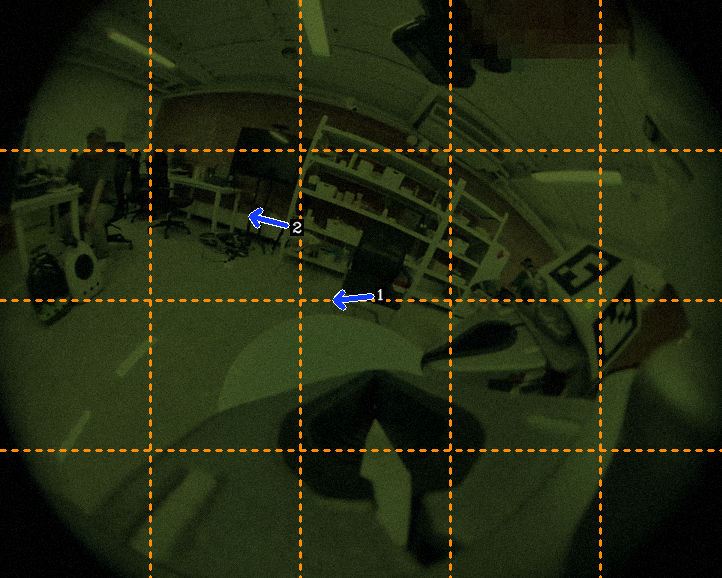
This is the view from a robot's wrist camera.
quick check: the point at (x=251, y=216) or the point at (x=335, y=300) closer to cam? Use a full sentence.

Depth-wise, of the point at (x=251, y=216) and the point at (x=335, y=300), the nearer is the point at (x=335, y=300).

